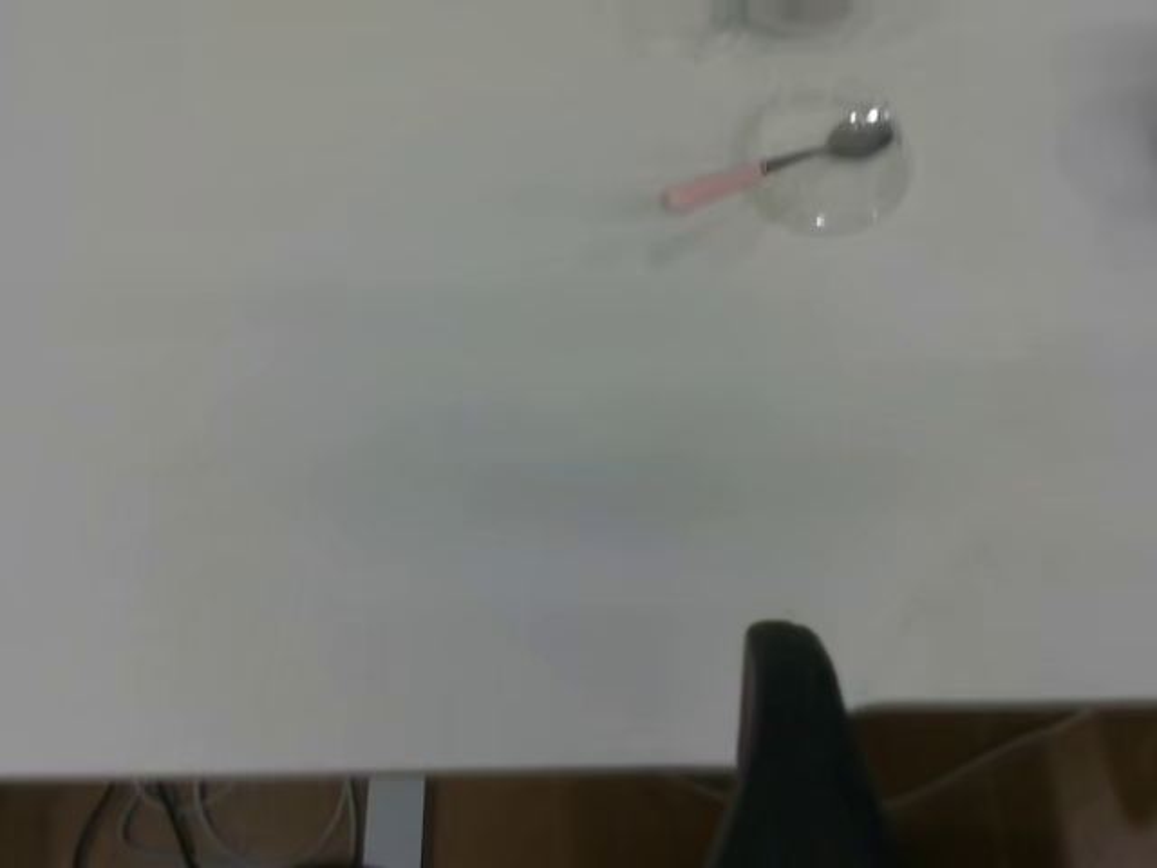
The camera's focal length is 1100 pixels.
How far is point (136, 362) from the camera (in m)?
0.522
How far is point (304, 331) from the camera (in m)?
0.529
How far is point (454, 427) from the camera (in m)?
0.508
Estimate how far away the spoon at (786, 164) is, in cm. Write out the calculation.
Real size ≈ 12.6 cm
Edge pixels: (672, 212), (892, 121)
Size in pixels = √((892 - 672)² + (212 - 121)²) = 238 px
Distance = focal length × real size / size in pixels = 1100 × 12.6 / 238 = 58.2 cm
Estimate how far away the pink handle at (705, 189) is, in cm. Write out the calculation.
Real size ≈ 5.5 cm
Edge pixels: (663, 206), (760, 167)
Size in pixels = √((760 - 663)² + (206 - 167)²) = 105 px
Distance = focal length × real size / size in pixels = 1100 × 5.5 / 105 = 57.6 cm
